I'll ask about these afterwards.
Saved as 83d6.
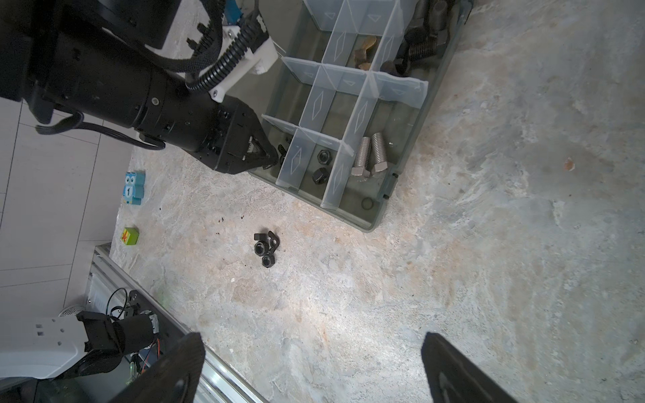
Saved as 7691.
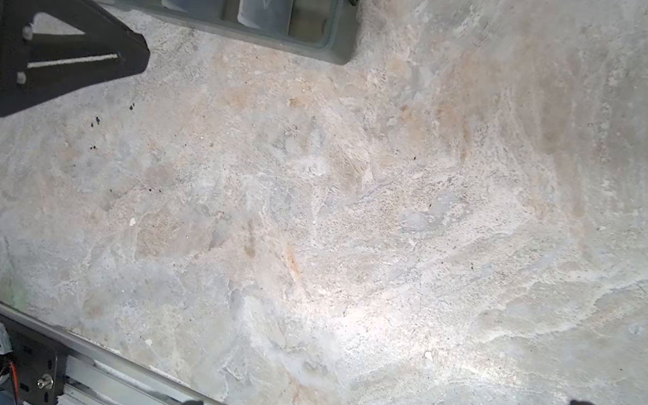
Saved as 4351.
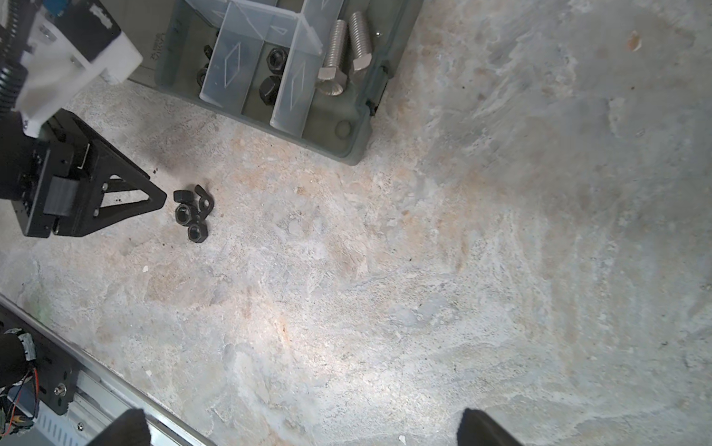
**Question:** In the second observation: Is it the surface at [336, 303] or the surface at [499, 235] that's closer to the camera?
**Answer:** The surface at [499, 235]

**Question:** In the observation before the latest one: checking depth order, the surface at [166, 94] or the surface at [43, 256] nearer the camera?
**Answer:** The surface at [166, 94]

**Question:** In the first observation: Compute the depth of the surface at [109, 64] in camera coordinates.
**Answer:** 171 mm

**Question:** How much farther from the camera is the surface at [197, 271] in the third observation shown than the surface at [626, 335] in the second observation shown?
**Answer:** 107 mm

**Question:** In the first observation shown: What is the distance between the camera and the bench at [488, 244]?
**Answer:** 236 mm

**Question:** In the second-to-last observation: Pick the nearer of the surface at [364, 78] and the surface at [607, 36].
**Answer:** The surface at [607, 36]

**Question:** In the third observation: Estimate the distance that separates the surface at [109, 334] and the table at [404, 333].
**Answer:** 345 mm

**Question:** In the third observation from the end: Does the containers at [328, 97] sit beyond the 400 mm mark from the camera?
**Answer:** No

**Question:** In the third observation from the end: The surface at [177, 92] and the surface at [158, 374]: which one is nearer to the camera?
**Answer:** The surface at [158, 374]

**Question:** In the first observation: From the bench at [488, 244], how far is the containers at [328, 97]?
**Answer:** 255 mm

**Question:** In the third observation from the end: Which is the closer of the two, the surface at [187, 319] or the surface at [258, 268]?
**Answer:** The surface at [258, 268]

